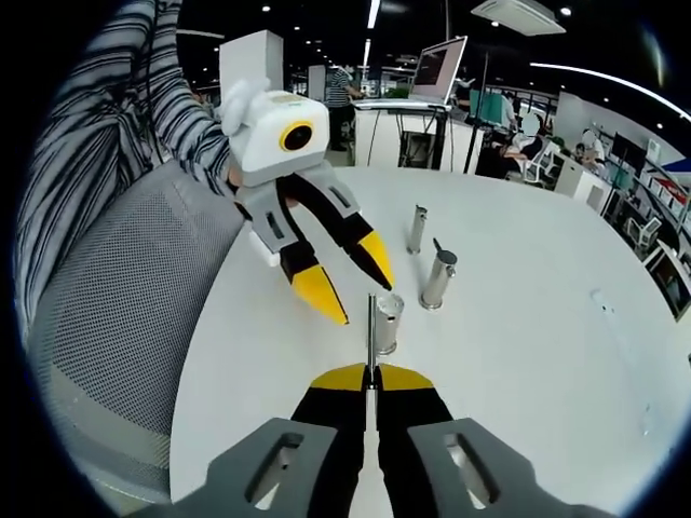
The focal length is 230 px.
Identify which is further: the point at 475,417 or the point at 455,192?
the point at 455,192

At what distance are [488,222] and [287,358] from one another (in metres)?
0.382

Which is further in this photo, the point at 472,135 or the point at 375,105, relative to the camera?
the point at 472,135

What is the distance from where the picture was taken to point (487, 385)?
0.528 feet

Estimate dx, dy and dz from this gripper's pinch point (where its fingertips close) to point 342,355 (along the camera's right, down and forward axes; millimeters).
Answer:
(-18, 18, 63)

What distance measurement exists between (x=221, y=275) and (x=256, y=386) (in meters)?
0.156

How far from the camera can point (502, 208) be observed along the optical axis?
1.350ft

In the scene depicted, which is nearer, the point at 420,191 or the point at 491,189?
the point at 420,191

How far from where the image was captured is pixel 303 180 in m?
0.183

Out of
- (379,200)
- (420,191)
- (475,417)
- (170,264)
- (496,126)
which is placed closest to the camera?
(475,417)

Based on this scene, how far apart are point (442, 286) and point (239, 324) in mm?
204

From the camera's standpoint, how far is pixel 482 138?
1651mm

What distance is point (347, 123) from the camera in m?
3.213

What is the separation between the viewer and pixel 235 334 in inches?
7.74

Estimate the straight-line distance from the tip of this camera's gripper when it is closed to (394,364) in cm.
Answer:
6.8

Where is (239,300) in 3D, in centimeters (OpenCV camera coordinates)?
(-13.4, 4.0, 22.7)

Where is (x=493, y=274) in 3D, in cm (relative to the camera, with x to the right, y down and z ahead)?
(17.8, 1.3, 26.6)

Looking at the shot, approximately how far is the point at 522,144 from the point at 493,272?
2463 millimetres

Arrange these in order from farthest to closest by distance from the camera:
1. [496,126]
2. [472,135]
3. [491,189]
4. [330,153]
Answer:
1. [330,153]
2. [472,135]
3. [496,126]
4. [491,189]

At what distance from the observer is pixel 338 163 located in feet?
9.241

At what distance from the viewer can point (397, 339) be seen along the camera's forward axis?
201 mm

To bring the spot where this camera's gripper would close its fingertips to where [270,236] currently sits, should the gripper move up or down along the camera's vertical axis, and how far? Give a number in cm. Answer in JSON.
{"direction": "up", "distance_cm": 8.2}

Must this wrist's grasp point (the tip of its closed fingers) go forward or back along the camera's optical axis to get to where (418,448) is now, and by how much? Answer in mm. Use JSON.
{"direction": "back", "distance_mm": 80}

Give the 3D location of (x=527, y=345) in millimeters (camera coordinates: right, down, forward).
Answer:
(181, 88, 186)

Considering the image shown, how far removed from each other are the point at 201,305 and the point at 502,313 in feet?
1.217

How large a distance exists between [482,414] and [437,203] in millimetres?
358

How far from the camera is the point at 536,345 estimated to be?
0.605 ft
